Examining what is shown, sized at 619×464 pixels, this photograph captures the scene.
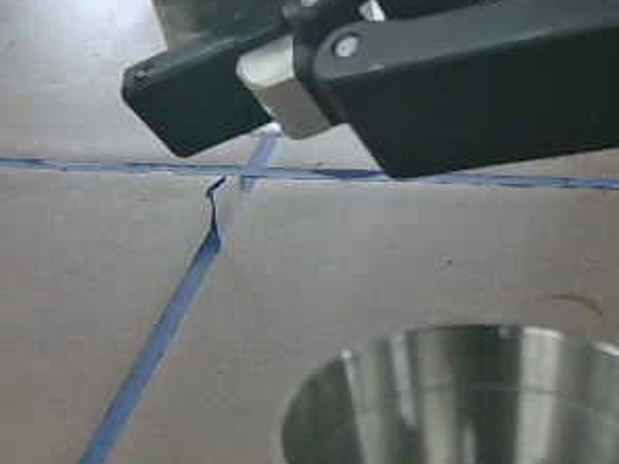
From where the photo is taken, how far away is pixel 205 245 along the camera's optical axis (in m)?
0.509

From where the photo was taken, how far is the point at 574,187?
51.4 cm

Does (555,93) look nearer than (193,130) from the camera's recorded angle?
Yes

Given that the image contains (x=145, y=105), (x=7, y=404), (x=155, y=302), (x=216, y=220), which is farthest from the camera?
(x=216, y=220)

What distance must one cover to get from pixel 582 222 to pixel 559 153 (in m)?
0.340

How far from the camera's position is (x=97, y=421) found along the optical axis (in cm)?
41.0

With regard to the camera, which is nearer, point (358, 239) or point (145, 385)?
point (145, 385)

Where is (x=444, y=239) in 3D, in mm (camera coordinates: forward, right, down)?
(488, 68, 4)

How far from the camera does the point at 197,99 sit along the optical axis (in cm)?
19.2

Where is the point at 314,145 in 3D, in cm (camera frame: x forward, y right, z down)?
(58.5, 0.3, -5.2)

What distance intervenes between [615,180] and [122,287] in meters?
0.264

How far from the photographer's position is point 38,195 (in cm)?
57.0

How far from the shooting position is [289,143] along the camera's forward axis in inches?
23.14

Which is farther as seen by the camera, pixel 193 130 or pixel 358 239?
pixel 358 239

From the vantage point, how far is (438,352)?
267mm

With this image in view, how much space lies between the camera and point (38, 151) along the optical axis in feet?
2.013

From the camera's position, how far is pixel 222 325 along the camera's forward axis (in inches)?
17.83

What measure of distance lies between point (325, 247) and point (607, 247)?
0.461ft

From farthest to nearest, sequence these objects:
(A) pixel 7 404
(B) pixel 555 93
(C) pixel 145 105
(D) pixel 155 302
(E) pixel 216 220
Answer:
1. (E) pixel 216 220
2. (D) pixel 155 302
3. (A) pixel 7 404
4. (C) pixel 145 105
5. (B) pixel 555 93

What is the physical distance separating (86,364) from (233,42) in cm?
28.5

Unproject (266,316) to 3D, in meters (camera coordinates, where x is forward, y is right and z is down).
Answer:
(0.454, -0.019, 0.039)

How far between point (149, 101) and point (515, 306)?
11.03 inches

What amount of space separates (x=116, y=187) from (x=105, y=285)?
95 millimetres
